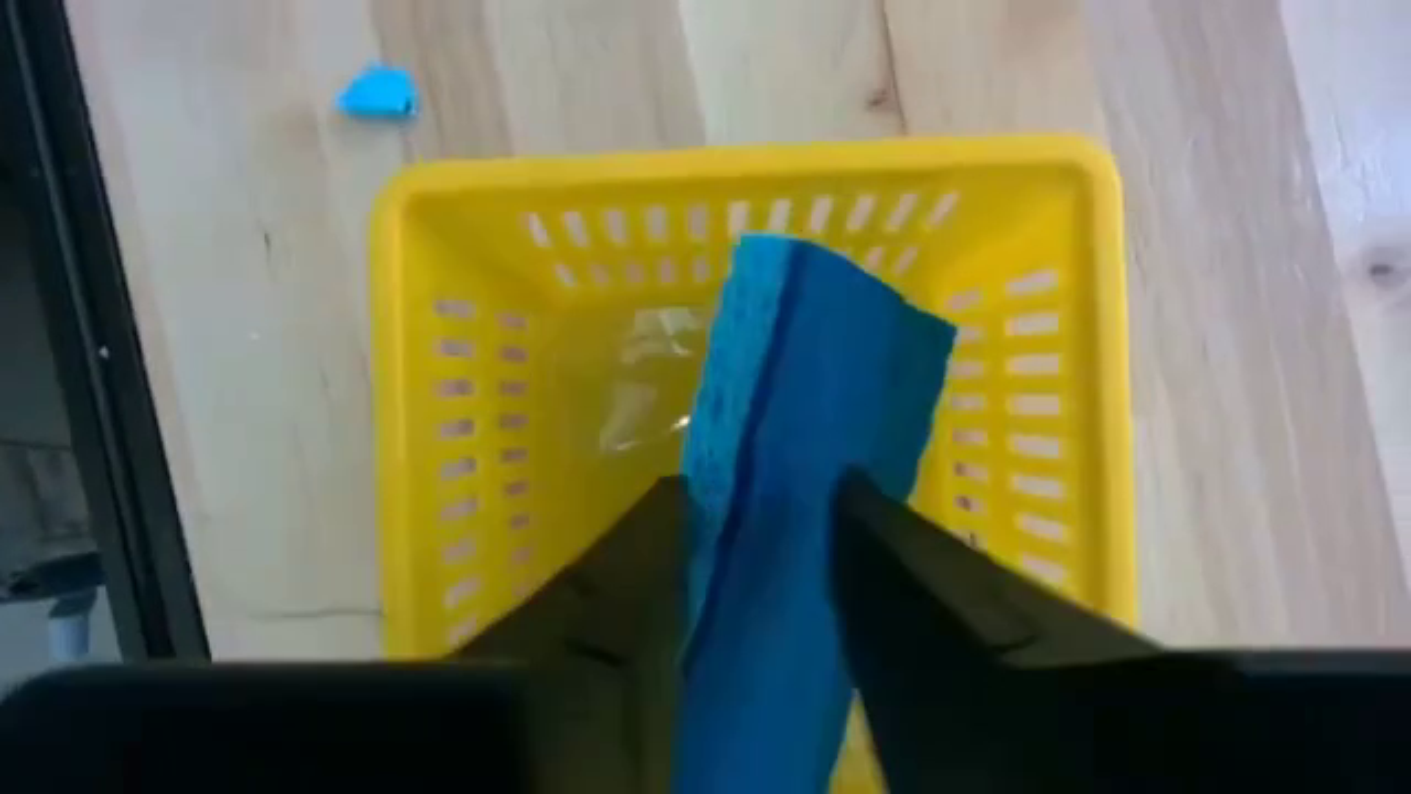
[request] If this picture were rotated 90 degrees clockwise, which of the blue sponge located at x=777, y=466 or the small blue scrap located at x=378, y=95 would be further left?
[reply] The blue sponge
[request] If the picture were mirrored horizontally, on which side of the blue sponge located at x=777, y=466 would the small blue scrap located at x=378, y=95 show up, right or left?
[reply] Right
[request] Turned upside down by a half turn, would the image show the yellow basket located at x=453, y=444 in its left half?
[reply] No
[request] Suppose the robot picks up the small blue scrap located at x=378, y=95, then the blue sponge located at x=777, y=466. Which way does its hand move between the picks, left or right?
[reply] Right
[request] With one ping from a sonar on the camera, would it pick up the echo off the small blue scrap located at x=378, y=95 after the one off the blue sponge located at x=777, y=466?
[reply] Yes
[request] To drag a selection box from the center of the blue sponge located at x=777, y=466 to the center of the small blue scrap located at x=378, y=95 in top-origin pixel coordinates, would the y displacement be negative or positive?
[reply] Negative
